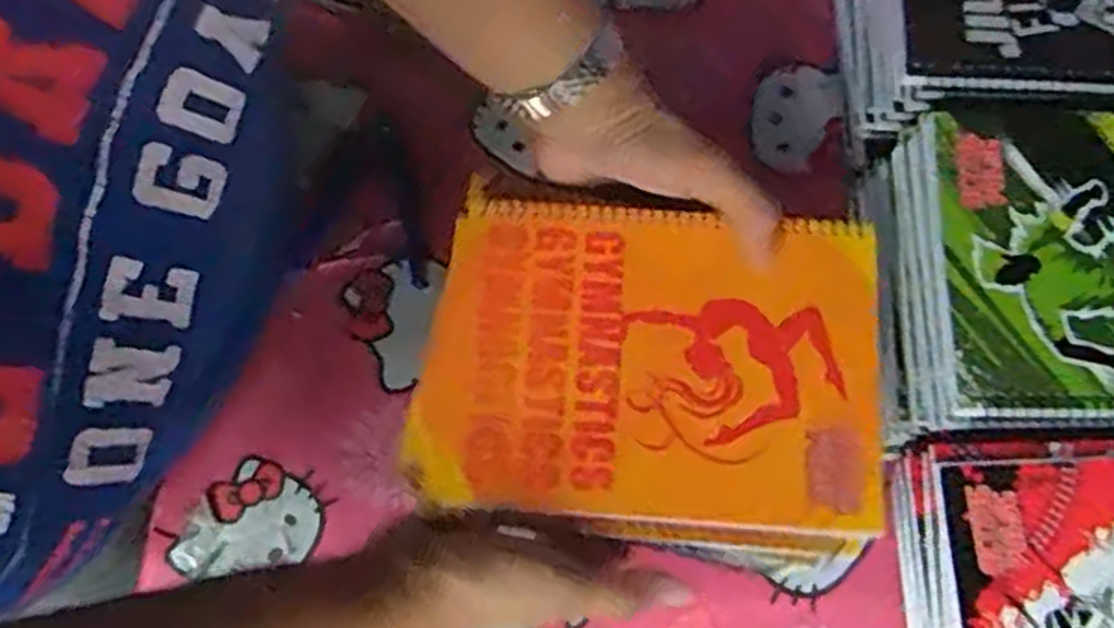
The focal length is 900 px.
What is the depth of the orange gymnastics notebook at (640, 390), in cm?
42.0
